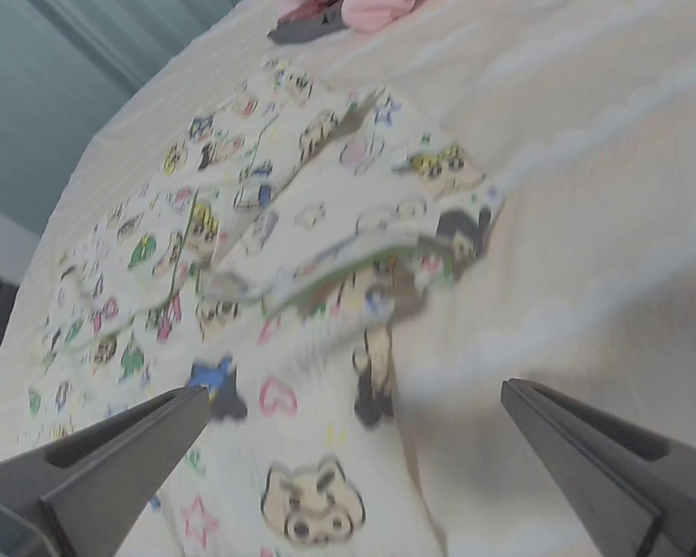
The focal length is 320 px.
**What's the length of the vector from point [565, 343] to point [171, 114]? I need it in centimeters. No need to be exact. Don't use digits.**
sixty-nine centimetres

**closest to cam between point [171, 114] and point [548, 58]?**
point [548, 58]

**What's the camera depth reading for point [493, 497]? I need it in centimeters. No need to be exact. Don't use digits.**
eleven centimetres

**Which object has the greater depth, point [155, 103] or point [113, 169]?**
point [155, 103]

